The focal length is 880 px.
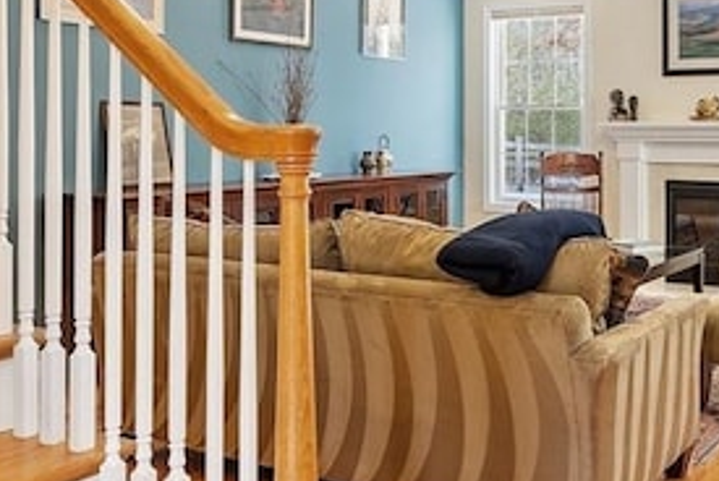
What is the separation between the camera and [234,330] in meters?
3.24

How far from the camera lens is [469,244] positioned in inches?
97.1

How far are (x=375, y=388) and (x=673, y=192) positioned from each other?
4.56 meters

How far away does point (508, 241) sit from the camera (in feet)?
7.99

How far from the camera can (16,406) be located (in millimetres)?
1988

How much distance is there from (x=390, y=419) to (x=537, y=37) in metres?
5.27

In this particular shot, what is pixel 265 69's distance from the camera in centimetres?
574

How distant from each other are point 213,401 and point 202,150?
380 centimetres

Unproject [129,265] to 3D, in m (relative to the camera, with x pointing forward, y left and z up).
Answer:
(3.39, 0.79, -0.07)

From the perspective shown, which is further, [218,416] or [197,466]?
[197,466]

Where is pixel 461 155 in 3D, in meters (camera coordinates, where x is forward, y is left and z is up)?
(7.74, -0.90, 0.75)

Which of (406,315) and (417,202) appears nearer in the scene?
(406,315)

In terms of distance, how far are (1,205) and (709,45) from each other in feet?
18.7

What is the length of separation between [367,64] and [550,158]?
158 centimetres

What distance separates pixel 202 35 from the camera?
5.32 metres

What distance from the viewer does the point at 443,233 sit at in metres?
2.72

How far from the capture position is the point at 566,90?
7.24 m

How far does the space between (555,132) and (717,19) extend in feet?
5.53

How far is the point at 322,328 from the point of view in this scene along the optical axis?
2.86 m

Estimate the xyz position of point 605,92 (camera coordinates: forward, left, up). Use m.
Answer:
(6.93, -2.00, 1.20)

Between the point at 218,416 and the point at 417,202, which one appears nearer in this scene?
the point at 218,416

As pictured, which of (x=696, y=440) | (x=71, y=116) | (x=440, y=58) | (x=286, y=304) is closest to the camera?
(x=286, y=304)

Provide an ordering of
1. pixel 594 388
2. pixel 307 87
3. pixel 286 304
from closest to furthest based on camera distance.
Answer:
pixel 286 304 < pixel 594 388 < pixel 307 87
